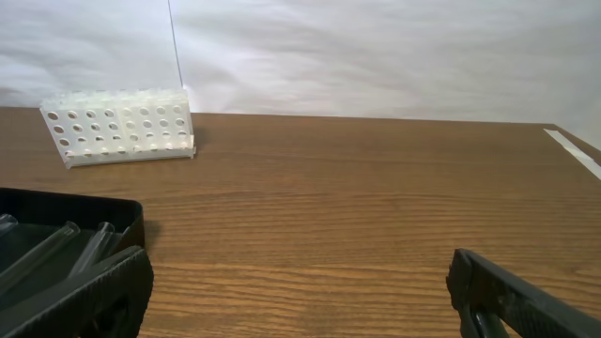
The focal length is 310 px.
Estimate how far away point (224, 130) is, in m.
0.56
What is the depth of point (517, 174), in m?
0.48
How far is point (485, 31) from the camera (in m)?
0.54
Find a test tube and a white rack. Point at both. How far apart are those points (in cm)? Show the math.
Test tube: pixel (36, 256), depth ≈ 30.2 cm
White rack: pixel (122, 126), depth ≈ 43.5 cm
Difference across the image ≈ 14.9 cm
Depth difference = 43.5 - 30.2 = 13.3 cm
Total distance = √(difference across the image² + depth difference²) = √(14.9² + 13.3²) = 20.0 cm
